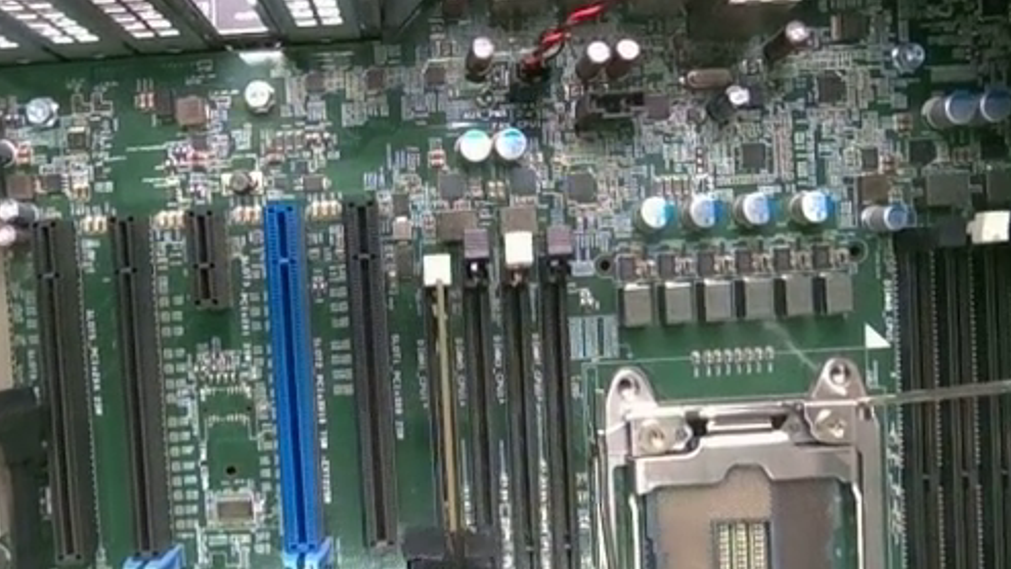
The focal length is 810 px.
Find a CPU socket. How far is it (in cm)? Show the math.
Location: (739, 547)
Opposite edges: (600, 535), (884, 523)
Apparent span = √((884 - 600)² + (535 - 523)²) = 284 px
Actual span ≈ 7.8 cm
Distance = focal length × actual span / apparent span = 810 × 7.8 / 284 = 22.2 cm
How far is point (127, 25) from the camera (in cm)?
19.3
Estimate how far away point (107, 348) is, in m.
0.219
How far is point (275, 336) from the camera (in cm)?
20.9
